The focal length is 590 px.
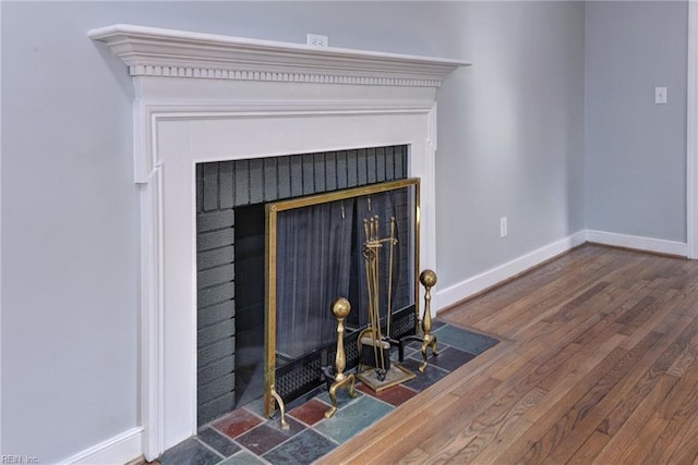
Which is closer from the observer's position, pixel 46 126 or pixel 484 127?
pixel 46 126

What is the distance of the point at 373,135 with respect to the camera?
7.58ft

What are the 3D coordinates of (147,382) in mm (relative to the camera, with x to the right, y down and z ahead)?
(-561, 419, 1653)

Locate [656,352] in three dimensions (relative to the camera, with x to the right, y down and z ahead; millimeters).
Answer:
(1232, 481, 2381)

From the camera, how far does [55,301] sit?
1.45 meters

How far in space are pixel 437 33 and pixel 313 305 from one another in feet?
4.67

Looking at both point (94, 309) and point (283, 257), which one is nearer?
point (94, 309)

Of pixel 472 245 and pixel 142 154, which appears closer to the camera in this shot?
pixel 142 154

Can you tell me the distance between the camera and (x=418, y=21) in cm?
259

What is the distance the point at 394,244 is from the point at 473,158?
91cm

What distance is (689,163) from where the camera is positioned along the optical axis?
380 cm

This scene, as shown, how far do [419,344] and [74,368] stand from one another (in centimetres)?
140

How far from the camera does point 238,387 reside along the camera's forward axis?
2031 millimetres

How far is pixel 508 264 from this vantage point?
11.2 ft

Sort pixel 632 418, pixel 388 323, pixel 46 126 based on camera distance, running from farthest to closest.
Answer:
pixel 388 323
pixel 632 418
pixel 46 126

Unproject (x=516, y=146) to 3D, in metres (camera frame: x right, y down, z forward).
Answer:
(0.96, -0.49, 3.39)

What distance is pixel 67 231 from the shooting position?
146 cm

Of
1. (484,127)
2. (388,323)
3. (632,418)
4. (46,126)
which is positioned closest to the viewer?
(46,126)

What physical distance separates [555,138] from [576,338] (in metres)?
1.71

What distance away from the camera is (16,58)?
1.33 meters

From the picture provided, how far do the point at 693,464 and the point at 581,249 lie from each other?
2671 millimetres

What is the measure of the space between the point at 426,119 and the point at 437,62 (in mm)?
270

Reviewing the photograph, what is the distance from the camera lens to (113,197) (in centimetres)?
155
